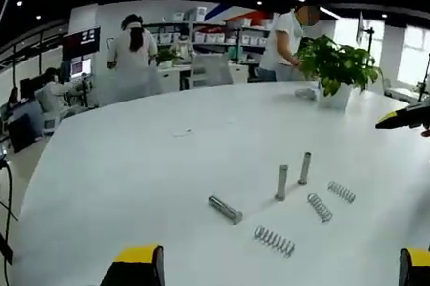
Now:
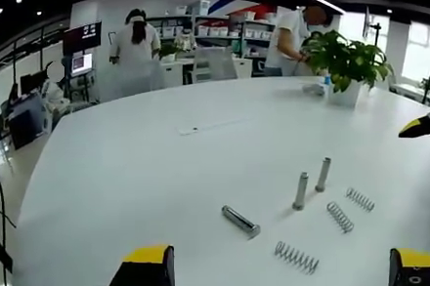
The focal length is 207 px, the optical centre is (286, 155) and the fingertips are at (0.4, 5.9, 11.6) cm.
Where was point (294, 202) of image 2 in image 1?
[276, 194]
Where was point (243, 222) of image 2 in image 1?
[227, 209]
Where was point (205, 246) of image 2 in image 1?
[191, 231]
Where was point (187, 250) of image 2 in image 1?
[175, 235]
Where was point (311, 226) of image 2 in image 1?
[291, 215]
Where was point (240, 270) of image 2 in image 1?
[222, 251]
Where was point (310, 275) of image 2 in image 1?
[286, 258]
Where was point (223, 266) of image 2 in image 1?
[206, 248]
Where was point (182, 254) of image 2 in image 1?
[172, 238]
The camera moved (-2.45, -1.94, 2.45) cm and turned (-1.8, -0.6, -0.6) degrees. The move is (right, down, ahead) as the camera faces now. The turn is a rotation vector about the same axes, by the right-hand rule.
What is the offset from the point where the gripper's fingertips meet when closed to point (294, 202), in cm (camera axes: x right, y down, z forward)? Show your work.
Match in image 1: (276, 194)
Lens distortion: small
Without the rotation = (276, 194) rotated by (1.8, 0.6, 0.6) degrees = (278, 187)
Disparity in x = 278 - 294 = -16 px
Pixels from centre = 278 - 286 = -8 px
Depth = (focal length * move right - pixels from centre * move ahead) / disparity = (207 * (-2.45) - (-8) * 2.45) / (-16) = (-507.15 - (-19.6)) / (-16) = -487.55 / (-16) = 30.5 cm
Right of the camera: about 1.2 cm
Down from the camera: about 7.1 cm
Offset = (right, down, depth) - fingertips = (1.2, 7.1, 30.5) - (0.4, 5.9, 11.6) = (0.8, 1.2, 18.9) cm
Would the fingertips close on that exact spot? no
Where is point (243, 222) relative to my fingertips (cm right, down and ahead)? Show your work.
Match in image 1: (227, 209)
Lens distortion: small
Without the rotation = (227, 209) rotated by (1.8, 0.6, 0.6) degrees = (229, 201)
Disparity in y = 201 - 222 = -21 px
Pixels from centre = 201 - 155 = 46 px
Depth = (focal length * move down - pixels from centre * move ahead) / disparity = (207 * (-1.94) - 46 * 2.45) / (-21) = (-401.58 - 112.7) / (-21) = -514.28 / (-21) = 24.5 cm
Right of the camera: about -5.4 cm
Down from the camera: about 8.4 cm
Offset = (right, down, depth) - fingertips = (-5.4, 8.4, 24.5) - (0.4, 5.9, 11.6) = (-5.8, 2.5, 12.9) cm
Would the fingertips close on that exact spot? no
